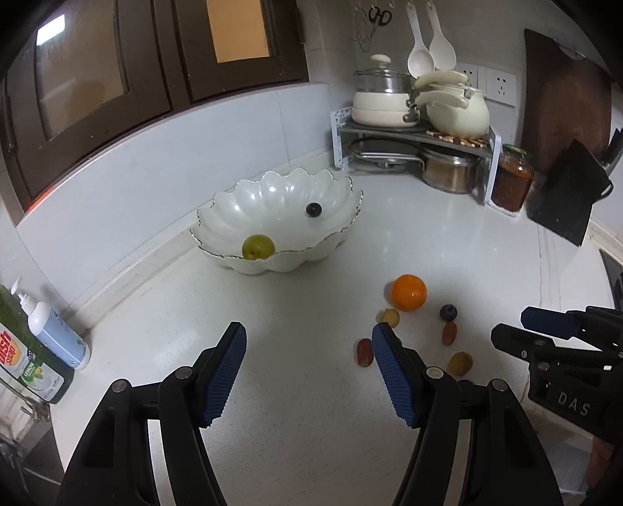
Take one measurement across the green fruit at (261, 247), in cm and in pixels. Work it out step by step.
Real size ~ 4.7 cm
Endpoints: (241, 247), (275, 247)
Apparent size = 275 - 241 = 34 px
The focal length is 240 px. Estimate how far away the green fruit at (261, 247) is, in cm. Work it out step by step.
Distance = focal length * real size / apparent size = 240 * 4.7 / 34 = 33.2 cm
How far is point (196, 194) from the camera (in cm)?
41.8
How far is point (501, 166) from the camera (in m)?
0.359
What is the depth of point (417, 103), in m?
0.396
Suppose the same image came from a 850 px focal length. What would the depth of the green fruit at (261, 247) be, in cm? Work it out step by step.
Distance = focal length * real size / apparent size = 850 * 4.7 / 34 = 117.5 cm
